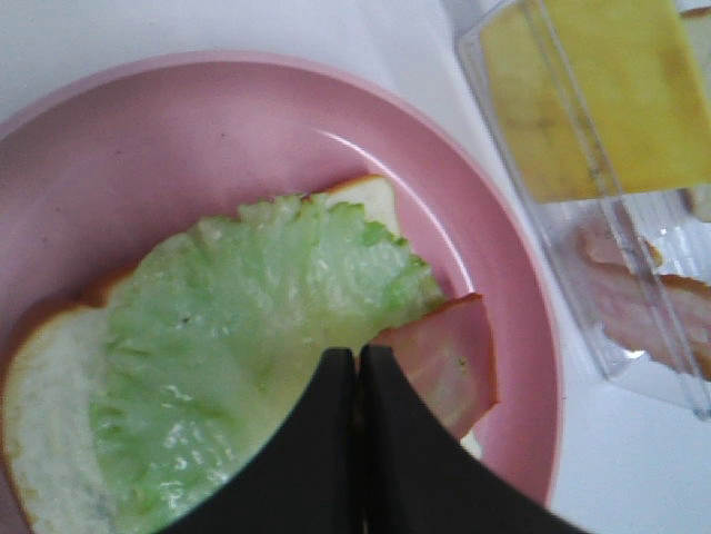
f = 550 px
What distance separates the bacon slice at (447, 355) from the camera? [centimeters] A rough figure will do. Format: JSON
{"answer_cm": 17}
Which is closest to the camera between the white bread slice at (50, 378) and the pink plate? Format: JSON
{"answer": "white bread slice"}
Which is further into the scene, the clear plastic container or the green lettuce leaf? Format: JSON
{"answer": "clear plastic container"}
